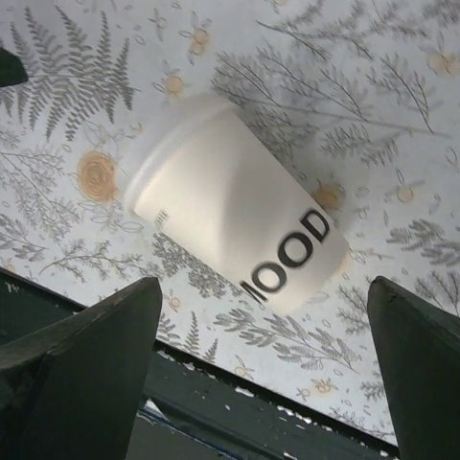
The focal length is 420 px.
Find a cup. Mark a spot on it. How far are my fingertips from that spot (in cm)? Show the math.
Where the fingertips would meet: at (262, 285), depth: about 14.9 cm
Cup: at (211, 187), depth: about 20.3 cm
Forward = object depth - fingertip depth = 20.3 - 14.9 = 5.4 cm
Right of the fingertips: about -2.5 cm
Down from the fingertips: about -4.1 cm
Straight-line distance = sqrt(forward^2 + right^2 + down^2) = sqrt(5.4^2 + (-2.5)^2 + (-4.1)^2) = 7.2 cm
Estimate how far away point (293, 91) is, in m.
0.264
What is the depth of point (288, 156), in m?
0.273
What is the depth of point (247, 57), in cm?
27.0
